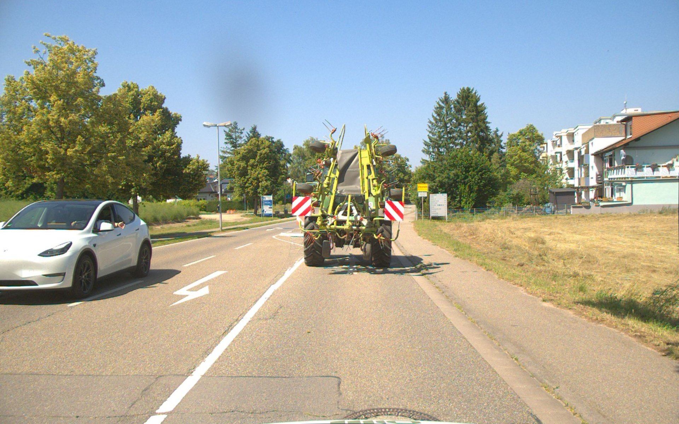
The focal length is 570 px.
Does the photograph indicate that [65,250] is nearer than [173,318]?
No

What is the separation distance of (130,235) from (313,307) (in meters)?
4.83

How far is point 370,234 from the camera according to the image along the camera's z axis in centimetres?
1299

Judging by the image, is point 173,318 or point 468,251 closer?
point 173,318

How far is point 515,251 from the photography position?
21056mm

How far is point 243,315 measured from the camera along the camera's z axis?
27.1 ft

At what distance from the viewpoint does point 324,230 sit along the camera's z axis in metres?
13.0

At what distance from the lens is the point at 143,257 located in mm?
12410

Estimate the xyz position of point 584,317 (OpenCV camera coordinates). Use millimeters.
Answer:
(3263, 1410, 7772)

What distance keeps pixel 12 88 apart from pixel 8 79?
1.58 metres

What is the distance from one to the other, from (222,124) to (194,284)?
24.4 meters

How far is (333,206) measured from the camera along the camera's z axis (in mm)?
14690

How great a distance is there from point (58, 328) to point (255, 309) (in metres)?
2.69

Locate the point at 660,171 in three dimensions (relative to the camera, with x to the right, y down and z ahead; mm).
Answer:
(26107, -2887, 47298)

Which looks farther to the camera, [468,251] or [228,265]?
[468,251]

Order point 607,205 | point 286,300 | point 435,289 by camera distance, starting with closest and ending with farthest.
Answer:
point 286,300, point 435,289, point 607,205

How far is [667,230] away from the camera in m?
33.3

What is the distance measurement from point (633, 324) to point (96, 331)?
6.89m

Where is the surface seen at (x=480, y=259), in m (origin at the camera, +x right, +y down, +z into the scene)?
(3.90, 1.39, 16.39)

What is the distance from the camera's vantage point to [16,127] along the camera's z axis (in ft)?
79.9

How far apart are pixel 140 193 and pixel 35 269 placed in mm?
23893

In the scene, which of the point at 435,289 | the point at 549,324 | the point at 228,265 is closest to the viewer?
the point at 549,324

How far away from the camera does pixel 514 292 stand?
10.1m
